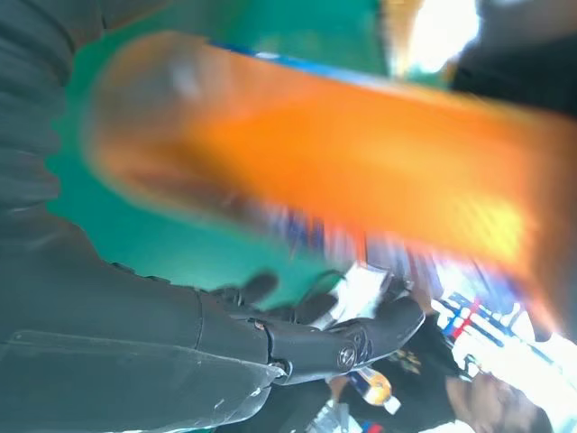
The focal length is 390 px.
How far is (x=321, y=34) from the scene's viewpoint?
0.40 meters

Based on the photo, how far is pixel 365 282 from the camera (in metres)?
0.83

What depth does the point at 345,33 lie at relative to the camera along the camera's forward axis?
1.392 ft

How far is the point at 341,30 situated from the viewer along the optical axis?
1.371 feet

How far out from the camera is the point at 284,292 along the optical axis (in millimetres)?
656

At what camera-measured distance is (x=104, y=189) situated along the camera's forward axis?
13.63 inches

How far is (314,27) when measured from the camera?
395 millimetres

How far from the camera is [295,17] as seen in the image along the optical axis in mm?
375

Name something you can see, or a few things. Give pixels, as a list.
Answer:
- bottle (348,171)
